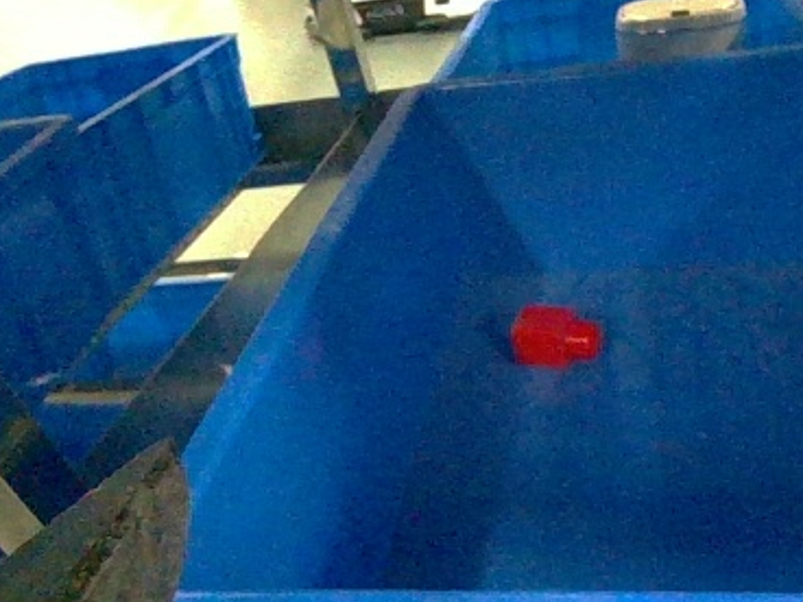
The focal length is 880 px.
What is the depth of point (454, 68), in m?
0.84
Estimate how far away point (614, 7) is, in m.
1.00
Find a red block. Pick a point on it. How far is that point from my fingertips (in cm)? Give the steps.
Where the fingertips would meet: at (548, 478), depth ≈ 10.1 cm
Red block: at (555, 336), depth ≈ 61.9 cm
Forward = object depth − fingertip depth = 61.9 − 10.1 = 51.8 cm
Right of the fingertips ≈ 5.1 cm
Down from the fingertips ≈ 1.7 cm
Distance = √(forward² + right² + down²) = √(51.8² + 5.1² + 1.7²) = 52.1 cm
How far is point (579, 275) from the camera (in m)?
0.71
